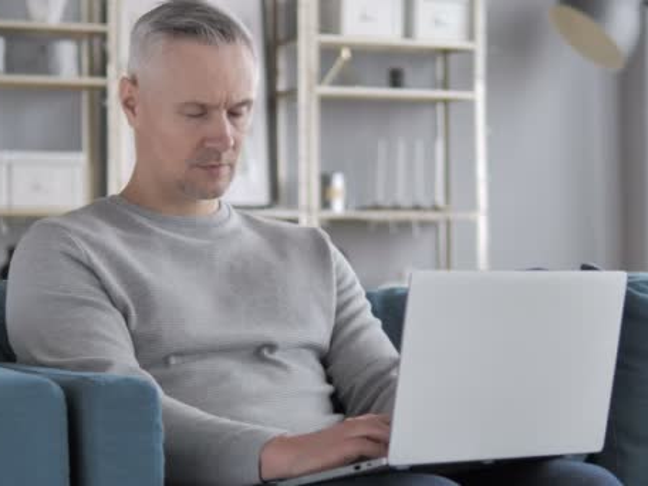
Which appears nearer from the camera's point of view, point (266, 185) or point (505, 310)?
point (505, 310)

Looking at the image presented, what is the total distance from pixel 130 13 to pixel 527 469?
3083 mm

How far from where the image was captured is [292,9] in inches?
187

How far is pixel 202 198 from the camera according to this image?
184 centimetres

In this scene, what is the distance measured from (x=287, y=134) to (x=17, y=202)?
1.08 metres

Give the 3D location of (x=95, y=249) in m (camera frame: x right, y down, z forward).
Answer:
(-0.30, 0.01, 1.73)

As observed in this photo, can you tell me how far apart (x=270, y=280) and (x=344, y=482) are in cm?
41

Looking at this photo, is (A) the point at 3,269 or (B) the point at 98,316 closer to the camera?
(B) the point at 98,316

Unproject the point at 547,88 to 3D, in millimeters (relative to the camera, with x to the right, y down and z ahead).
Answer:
(905, -624, 5266)

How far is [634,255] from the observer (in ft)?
17.2

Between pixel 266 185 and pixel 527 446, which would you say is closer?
pixel 527 446

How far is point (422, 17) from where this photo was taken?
4.68 metres

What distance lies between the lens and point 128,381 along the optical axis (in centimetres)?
143

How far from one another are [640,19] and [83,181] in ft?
6.94

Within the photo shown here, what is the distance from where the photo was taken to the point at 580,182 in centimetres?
531

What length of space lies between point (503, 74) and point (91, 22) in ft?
5.39

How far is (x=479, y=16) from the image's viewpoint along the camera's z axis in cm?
472

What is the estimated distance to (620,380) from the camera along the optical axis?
6.82 ft

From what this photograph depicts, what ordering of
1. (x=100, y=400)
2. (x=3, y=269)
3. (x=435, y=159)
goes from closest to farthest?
(x=100, y=400) → (x=3, y=269) → (x=435, y=159)

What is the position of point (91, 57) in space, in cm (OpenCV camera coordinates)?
(-82, -66, 465)

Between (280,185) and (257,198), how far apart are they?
0.42 ft

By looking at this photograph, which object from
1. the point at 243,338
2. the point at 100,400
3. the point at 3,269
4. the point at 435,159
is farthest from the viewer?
the point at 435,159

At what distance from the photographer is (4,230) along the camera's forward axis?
4.54 metres
